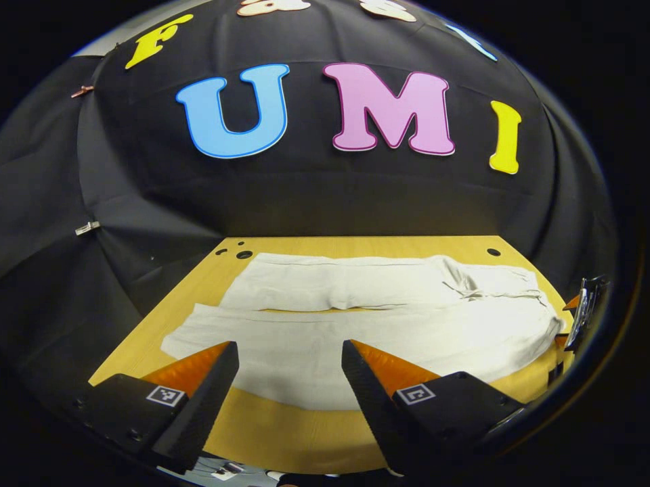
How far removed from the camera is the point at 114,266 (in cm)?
51.0

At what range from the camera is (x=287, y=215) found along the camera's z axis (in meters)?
0.682

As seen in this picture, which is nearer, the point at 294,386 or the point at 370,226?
the point at 294,386

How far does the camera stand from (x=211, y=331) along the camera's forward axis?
13.83 inches

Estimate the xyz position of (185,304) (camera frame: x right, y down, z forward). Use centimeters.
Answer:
(-33.5, 17.0, 42.8)

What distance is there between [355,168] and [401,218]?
0.244 m

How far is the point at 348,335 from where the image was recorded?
35.7cm

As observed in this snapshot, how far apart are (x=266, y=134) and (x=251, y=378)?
24.03 inches

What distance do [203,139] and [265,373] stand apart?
657mm

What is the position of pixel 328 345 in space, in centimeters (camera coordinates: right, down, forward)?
(1.1, 19.8, 33.7)

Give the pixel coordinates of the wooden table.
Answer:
(289,433)

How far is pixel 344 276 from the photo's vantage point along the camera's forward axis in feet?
1.742

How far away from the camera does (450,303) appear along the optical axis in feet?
1.343

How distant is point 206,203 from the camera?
0.639 meters

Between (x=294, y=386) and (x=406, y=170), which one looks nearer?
(x=294, y=386)

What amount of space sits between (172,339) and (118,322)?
56.2cm

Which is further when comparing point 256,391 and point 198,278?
point 198,278

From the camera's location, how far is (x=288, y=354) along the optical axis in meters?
0.317
